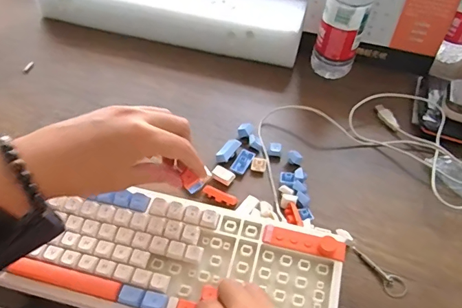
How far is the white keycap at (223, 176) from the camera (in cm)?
52.2
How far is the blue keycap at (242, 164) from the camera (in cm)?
53.8
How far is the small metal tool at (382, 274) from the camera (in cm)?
45.9
